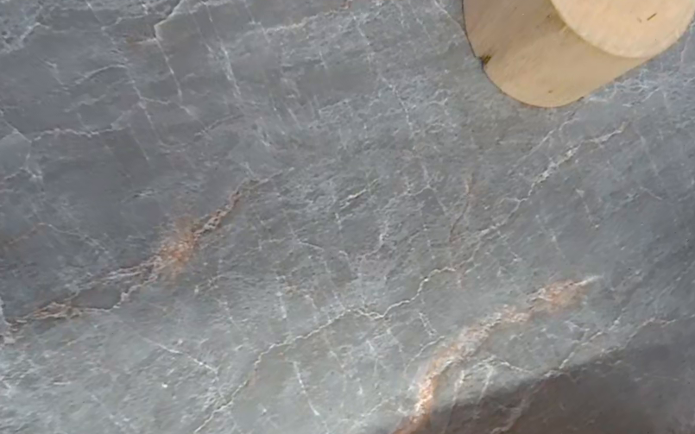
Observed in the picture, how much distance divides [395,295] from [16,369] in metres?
0.143

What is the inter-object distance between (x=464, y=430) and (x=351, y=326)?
64 mm

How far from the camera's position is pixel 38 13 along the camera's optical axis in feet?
0.697

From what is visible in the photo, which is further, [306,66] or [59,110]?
[306,66]

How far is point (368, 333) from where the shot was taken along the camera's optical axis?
231 mm

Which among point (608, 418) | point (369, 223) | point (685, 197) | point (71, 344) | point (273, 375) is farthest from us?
point (685, 197)

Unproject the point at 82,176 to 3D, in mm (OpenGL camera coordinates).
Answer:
(-95, 13, -207)

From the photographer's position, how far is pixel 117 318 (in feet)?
0.660

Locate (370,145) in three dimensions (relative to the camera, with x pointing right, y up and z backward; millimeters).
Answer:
(9, 25, -246)

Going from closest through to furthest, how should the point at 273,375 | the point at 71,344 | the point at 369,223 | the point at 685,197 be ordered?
the point at 71,344 < the point at 273,375 < the point at 369,223 < the point at 685,197

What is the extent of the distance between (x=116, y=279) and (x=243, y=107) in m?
0.078

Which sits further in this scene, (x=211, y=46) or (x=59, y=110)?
(x=211, y=46)

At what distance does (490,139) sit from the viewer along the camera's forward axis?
266 mm

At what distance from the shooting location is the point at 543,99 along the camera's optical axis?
10.64 inches

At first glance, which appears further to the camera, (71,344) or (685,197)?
(685,197)

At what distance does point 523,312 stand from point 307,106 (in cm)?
12.4

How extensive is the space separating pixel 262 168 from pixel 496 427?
5.54 inches

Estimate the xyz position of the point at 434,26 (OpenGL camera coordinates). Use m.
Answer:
(0.036, 0.073, -0.266)

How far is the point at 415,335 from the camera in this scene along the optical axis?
23.8 cm

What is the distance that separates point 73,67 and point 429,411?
0.182 meters

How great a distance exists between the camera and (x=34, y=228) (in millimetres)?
198

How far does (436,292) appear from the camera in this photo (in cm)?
24.4

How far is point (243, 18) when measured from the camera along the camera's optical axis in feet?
0.780
